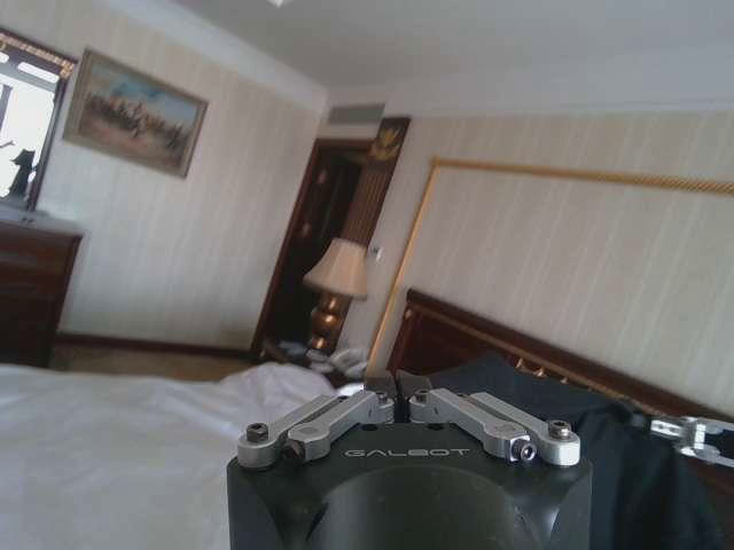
Question: depth of point (274, 49)
1: 21.8 ft
2: 88.6 ft
3: 10.8 ft
4: 43.9 ft
Answer: 3: 10.8 ft

Question: is point (92, 37) nearer to camera compared to point (241, 140)
1: No
2: Yes
Answer: 2: Yes

Question: Need the camera-distance difference: point (236, 355) minus point (109, 135).
1: 3.3 ft
2: 6.9 ft
Answer: 1: 3.3 ft

Question: Depth order question: does point (216, 518) come after point (420, 264) going away from the camera?
1: Yes
2: No
Answer: 2: No

Question: From point (92, 37), how far is point (216, 518)?
1: 6.2 ft
2: 10.0 ft
3: 16.1 ft
Answer: 2: 10.0 ft

Question: Calculate the distance from point (274, 49) to point (109, 135).
1: 6.1 ft
2: 4.3 ft
3: 2.1 ft
4: 3.0 ft
Answer: 2: 4.3 ft

